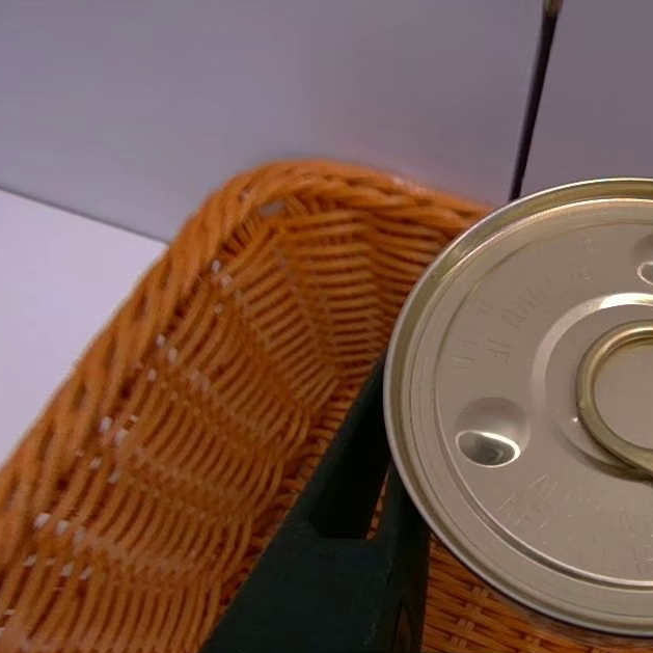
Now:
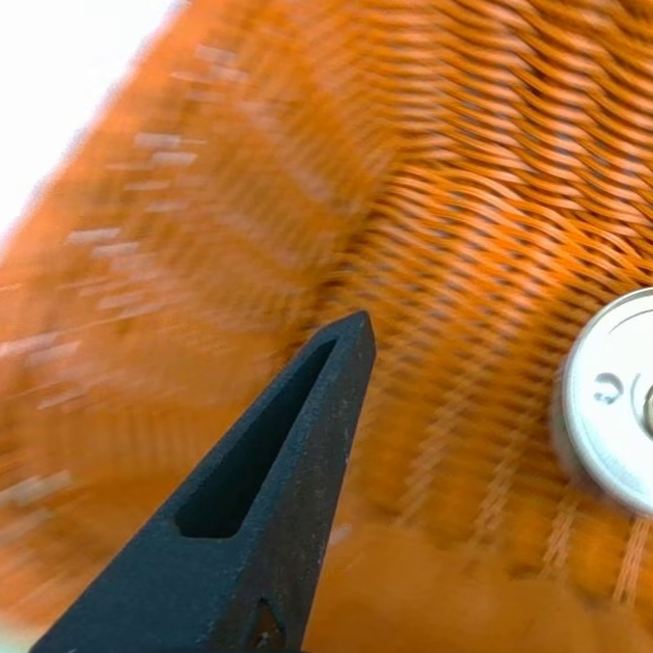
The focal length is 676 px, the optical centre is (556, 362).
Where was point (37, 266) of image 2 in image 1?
out of view
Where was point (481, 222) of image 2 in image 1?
hidden
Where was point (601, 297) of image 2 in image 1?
hidden
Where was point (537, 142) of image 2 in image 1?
hidden
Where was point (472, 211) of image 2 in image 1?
hidden
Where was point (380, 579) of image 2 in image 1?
out of view
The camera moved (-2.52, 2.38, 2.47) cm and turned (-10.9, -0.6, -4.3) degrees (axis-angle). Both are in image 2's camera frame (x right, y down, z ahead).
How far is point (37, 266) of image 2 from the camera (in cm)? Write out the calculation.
In image 1: out of view, so can't triangulate
Estimated depth ≈ 13.1 cm
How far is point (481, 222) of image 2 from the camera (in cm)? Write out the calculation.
In image 1: hidden, so can't triangulate
Estimated depth ≈ 23.6 cm
